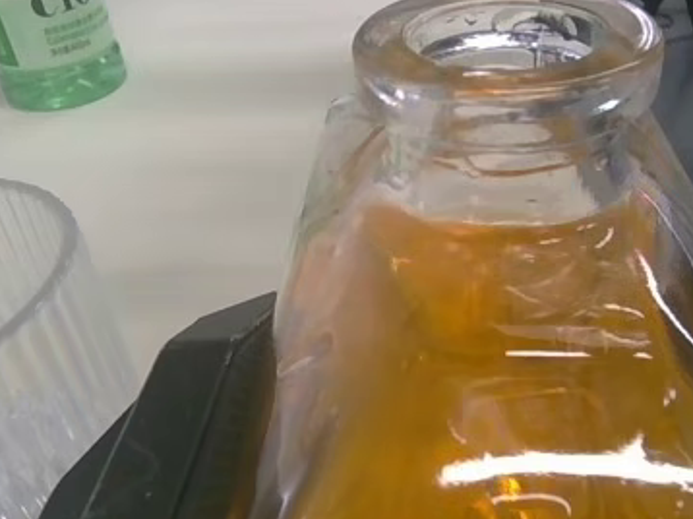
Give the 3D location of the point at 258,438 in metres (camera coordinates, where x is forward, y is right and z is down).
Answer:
(0.070, -0.008, 0.016)

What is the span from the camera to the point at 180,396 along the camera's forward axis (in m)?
0.071

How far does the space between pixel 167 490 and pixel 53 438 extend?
0.268ft

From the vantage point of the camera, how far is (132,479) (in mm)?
65

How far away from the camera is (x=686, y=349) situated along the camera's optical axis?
71mm

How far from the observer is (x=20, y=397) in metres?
0.128

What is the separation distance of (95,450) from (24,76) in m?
0.366

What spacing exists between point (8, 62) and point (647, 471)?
39.4 centimetres

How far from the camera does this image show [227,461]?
66 millimetres

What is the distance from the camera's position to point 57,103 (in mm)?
398

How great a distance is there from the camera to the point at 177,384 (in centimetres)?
7.2

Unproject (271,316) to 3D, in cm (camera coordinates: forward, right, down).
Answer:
(8.6, -0.8, 0.6)

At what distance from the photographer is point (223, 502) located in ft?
0.212

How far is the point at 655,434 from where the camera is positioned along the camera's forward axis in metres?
0.067

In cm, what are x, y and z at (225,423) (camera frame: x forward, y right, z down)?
(6.8, -1.0, 1.4)
